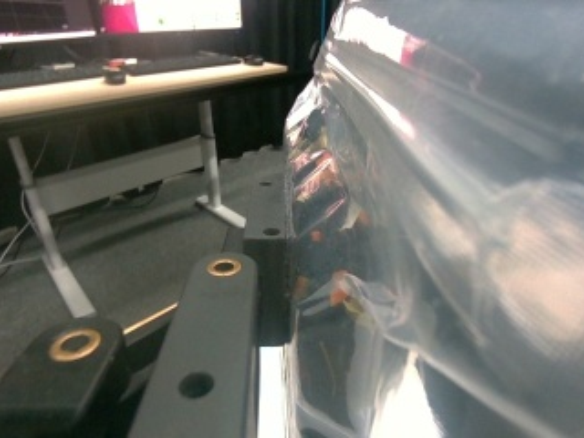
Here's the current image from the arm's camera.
Question: Which lies at the greater depth: point (72,95) or point (165,196)?
A: point (72,95)
B: point (165,196)
Answer: B

Question: the camera and point (37,64) less than 0.86 m apart?
A: No
B: Yes
Answer: A

Question: How far from the camera would you say point (187,205) is?
A: 4.26 m
B: 17.24 m
C: 8.57 m
D: 2.12 m
Answer: D

